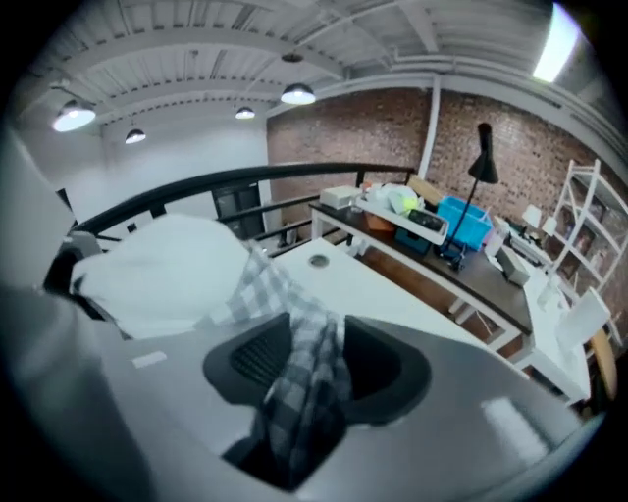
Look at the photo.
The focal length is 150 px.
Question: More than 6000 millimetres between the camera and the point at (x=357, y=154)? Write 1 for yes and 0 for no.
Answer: 0

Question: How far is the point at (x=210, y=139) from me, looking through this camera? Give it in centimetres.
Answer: 371.1

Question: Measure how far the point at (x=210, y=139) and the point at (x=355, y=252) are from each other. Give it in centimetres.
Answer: 581.8

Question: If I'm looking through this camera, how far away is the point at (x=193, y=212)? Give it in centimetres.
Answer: 453.1

